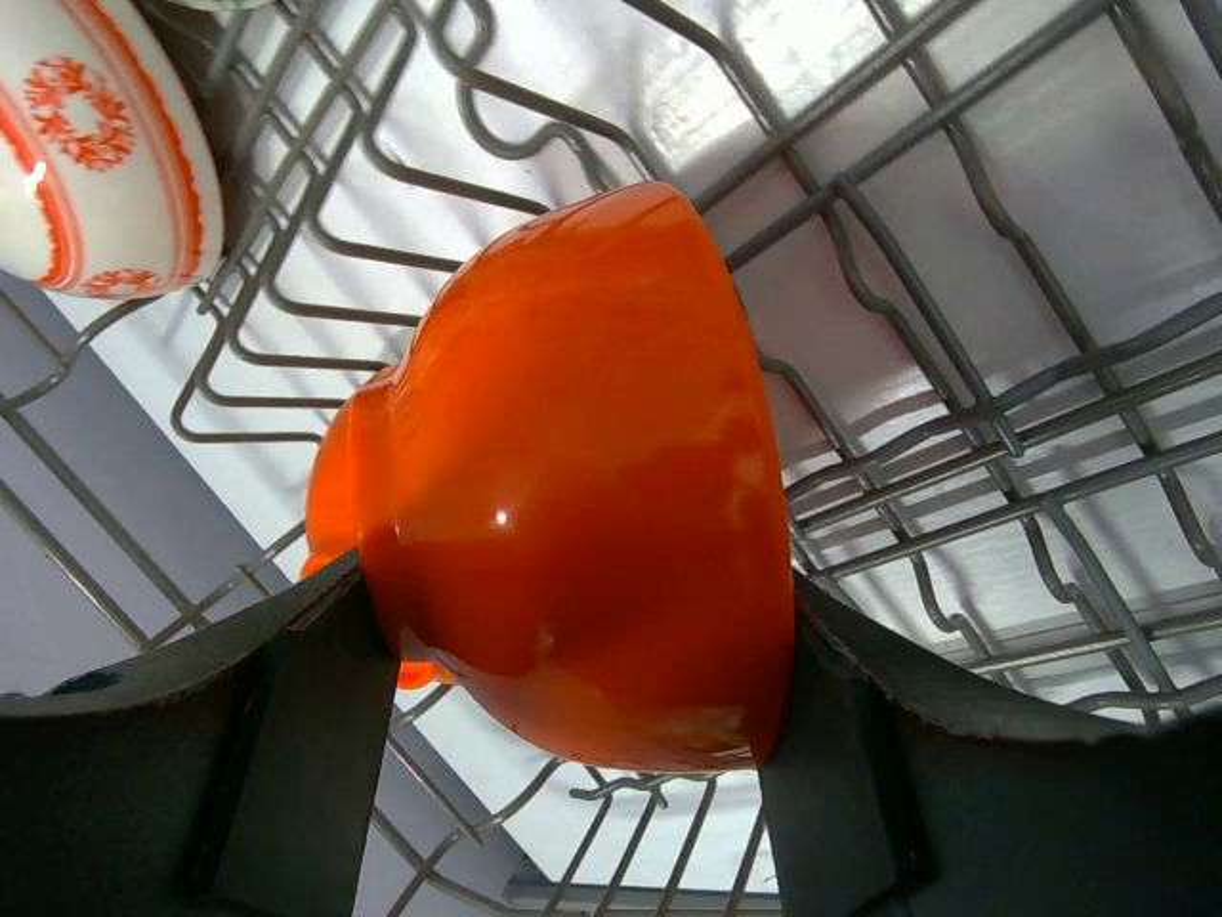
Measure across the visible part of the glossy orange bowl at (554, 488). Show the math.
Actual span ≈ 8.5 cm
Edges: (518, 227), (564, 755)
Span in pixels = sqrt((564 - 518)^2 + (755 - 227)^2) = 530 px
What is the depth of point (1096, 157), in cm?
13.6
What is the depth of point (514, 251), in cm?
11.4
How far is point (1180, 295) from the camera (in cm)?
14.1
